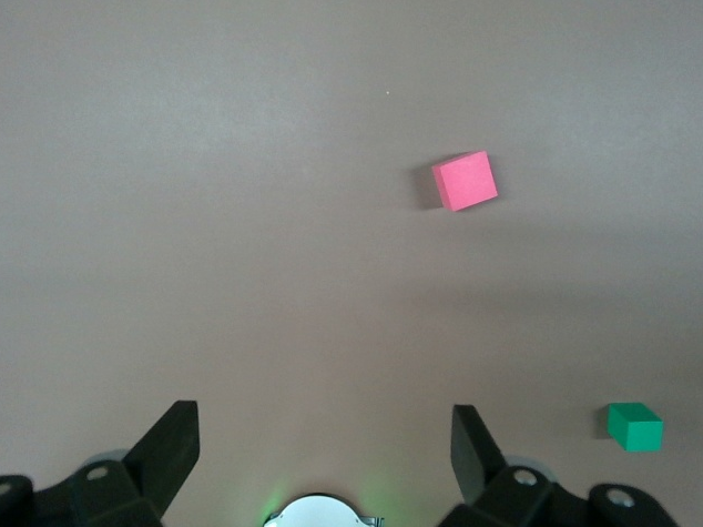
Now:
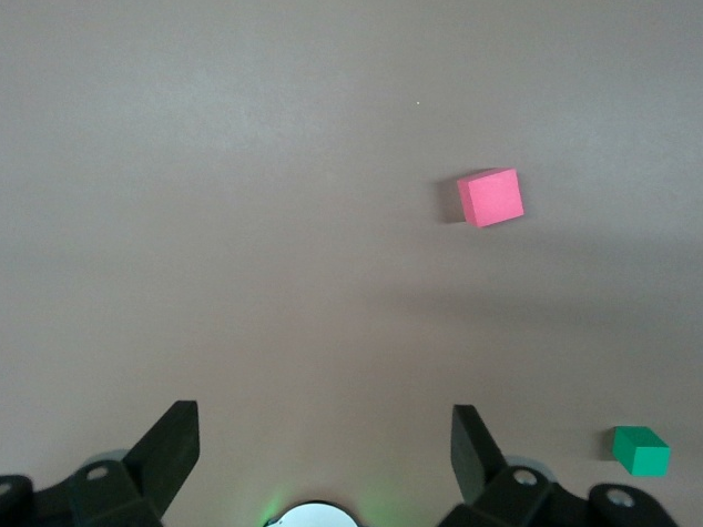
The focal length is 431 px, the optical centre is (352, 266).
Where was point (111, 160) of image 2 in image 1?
[93, 168]
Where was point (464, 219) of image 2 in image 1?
[440, 204]
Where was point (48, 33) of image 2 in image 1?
[23, 49]
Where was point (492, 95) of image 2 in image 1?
[461, 80]
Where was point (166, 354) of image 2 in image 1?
[159, 355]
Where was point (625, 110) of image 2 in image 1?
[595, 86]
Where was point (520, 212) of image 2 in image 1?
[494, 193]
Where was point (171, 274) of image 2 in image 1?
[158, 276]
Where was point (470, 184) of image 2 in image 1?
[442, 169]
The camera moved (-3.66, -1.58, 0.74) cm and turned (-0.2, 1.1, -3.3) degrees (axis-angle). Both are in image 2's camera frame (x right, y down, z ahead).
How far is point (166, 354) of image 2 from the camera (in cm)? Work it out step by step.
Match in image 1: (159, 355)
Lens distortion: small
With the camera's turn undone = (159, 355) rotated by (0.2, -1.1, 3.3) degrees = (144, 343)
Shift in x = 144 - 166 = -22 px
Pixels from centre = 144 - 352 = -208 px
Depth = (focal length * move right - pixels from centre * move ahead) / shift = (431 * (-3.66) - (-208) * 0.74) / (-22) = (-1577.46 - (-153.92)) / (-22) = -1423.54 / (-22) = 64.7 cm
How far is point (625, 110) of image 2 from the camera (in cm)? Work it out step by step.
Match in image 1: (595, 86)
Lens distortion: small
With the camera's turn undone = (595, 86) rotated by (0.2, -1.1, 3.3) degrees = (594, 100)
Shift in x = 594 - 625 = -31 px
Pixels from centre = 594 - 352 = 242 px
Depth = (focal length * move right - pixels from centre * move ahead) / shift = (431 * (-3.66) - 242 * 0.74) / (-31) = (-1577.46 - 179.08) / (-31) = -1756.54 / (-31) = 56.7 cm
